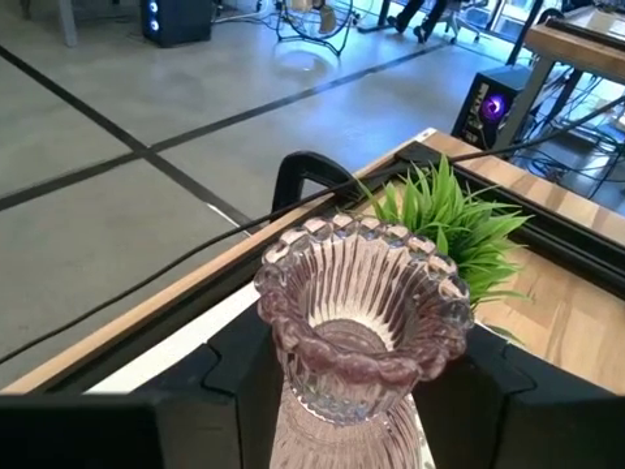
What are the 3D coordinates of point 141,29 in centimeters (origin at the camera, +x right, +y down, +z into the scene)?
(-141.9, -170.0, 346.8)

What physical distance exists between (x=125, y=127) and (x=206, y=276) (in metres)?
2.193

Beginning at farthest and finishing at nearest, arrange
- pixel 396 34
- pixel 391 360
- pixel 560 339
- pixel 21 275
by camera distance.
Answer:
1. pixel 396 34
2. pixel 21 275
3. pixel 560 339
4. pixel 391 360

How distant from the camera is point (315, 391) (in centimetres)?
8.1

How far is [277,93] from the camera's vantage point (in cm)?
293.7

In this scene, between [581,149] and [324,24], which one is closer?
[581,149]

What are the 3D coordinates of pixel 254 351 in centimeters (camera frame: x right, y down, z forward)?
(-1.0, 2.0, 7.1)

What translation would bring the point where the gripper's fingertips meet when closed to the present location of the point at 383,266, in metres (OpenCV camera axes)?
(0.007, -0.013, -0.019)

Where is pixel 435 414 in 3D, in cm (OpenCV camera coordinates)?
(2.4, 3.6, 8.3)

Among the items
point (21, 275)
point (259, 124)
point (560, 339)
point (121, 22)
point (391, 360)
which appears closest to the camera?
point (391, 360)

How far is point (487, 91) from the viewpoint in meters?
2.282

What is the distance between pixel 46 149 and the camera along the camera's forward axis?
1986 mm

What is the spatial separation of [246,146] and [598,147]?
2.101m

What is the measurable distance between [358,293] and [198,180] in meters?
1.996

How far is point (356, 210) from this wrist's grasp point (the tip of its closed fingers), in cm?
36.3

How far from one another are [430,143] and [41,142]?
2037mm

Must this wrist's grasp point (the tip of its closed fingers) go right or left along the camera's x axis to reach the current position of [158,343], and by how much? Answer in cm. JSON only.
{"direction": "left", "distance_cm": 12.3}

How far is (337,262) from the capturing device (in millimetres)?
91

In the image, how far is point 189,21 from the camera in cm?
336.0

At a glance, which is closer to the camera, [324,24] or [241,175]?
[241,175]

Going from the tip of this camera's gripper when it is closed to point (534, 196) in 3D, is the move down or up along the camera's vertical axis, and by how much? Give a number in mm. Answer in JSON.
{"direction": "up", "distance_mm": 75}

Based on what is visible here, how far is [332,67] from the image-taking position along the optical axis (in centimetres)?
355.0

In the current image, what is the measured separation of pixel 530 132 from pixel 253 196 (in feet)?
5.395

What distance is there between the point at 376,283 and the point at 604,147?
10.085 feet

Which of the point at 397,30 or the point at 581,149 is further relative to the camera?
the point at 397,30

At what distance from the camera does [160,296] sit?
33.9 centimetres

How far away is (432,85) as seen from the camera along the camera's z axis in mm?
3628
